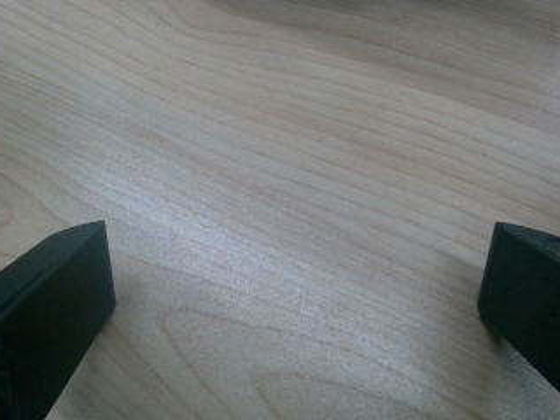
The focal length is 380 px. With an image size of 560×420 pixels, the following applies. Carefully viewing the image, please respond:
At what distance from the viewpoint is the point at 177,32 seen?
149mm

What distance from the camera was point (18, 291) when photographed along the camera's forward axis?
0.181 feet

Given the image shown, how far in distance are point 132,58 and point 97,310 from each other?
0.105 metres

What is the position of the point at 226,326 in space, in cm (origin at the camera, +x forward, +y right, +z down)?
(9.8, -1.4, 3.0)

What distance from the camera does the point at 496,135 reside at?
0.419 ft

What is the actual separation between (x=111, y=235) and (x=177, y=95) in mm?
56

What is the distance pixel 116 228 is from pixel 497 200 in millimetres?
114

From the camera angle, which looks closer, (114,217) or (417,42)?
(114,217)

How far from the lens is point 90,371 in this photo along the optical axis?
90mm

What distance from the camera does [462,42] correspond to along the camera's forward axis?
5.81 inches

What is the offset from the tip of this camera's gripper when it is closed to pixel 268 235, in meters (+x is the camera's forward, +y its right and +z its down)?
(-0.003, -0.007, 0.001)

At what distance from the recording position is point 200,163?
0.121 m

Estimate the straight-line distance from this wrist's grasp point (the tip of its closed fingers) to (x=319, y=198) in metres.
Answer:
0.013

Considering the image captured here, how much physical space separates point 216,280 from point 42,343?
5.0 cm

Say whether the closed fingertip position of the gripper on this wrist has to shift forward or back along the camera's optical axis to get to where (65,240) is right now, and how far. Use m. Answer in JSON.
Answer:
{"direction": "back", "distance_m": 0.041}

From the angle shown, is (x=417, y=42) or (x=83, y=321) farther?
(x=417, y=42)

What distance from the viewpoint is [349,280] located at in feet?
0.342

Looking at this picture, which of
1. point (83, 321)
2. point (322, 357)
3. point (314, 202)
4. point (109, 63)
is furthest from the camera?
point (109, 63)

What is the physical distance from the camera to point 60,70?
0.139m

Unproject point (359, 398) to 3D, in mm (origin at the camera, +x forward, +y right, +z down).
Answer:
(91, 19, 45)

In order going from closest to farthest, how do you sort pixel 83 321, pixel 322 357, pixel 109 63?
pixel 83 321 < pixel 322 357 < pixel 109 63

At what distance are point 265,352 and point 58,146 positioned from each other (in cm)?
9.5

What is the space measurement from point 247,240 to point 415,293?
0.048 metres

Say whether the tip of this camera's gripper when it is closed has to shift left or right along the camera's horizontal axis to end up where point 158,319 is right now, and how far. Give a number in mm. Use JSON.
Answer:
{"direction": "left", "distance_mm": 35}

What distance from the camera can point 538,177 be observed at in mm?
120

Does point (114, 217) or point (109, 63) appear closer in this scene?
point (114, 217)

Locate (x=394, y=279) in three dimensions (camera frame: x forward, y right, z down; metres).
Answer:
(0.105, 0.031, 0.019)
